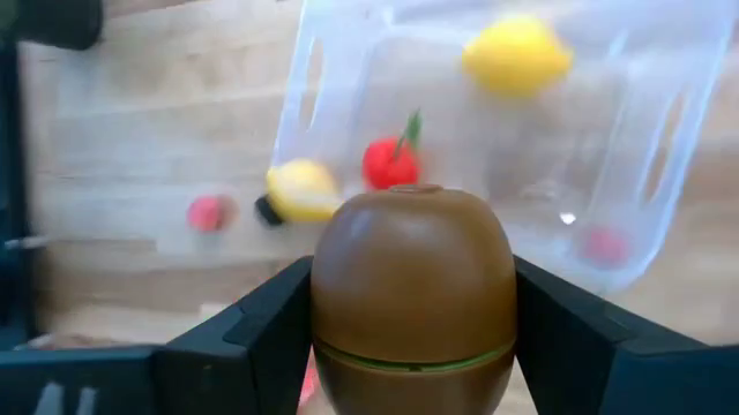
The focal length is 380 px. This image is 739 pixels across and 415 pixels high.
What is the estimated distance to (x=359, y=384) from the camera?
81 mm

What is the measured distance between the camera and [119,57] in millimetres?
351

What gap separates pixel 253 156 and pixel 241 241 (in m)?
0.07

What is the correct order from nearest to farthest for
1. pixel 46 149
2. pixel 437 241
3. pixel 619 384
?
pixel 619 384 < pixel 437 241 < pixel 46 149

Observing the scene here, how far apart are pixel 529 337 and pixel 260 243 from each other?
0.856 ft

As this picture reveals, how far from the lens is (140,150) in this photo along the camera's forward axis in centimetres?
34.8

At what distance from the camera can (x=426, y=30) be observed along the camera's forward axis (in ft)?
0.89

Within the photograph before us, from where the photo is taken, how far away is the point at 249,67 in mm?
309

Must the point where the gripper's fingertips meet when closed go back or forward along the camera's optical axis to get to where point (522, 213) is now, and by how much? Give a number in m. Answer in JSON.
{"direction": "forward", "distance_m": 0.151}

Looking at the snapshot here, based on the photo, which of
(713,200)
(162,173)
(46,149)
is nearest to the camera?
(713,200)

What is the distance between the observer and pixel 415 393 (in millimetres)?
77

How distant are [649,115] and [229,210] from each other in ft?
1.04

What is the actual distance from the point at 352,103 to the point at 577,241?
187 millimetres

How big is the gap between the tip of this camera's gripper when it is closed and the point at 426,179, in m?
0.17

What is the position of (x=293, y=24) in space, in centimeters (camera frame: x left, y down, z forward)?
(6.6, -14.5, 29.7)

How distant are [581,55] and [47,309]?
0.55m

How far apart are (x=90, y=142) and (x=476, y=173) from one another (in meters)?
0.37

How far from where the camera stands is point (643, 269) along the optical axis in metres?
0.24

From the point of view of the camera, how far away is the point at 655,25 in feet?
0.76

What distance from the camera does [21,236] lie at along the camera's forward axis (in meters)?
0.39

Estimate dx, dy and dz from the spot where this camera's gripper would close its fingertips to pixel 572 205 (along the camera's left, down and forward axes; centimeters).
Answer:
(-12.1, -2.0, 14.2)

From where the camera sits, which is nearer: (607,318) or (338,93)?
(607,318)

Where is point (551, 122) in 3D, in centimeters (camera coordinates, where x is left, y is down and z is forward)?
(-11.8, -5.7, 25.3)

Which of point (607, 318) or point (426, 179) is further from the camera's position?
point (426, 179)

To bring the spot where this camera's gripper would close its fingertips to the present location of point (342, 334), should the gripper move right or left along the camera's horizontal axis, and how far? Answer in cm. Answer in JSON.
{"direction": "left", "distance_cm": 1.8}

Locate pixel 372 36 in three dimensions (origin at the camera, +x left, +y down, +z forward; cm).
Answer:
(0.3, -12.8, 28.0)
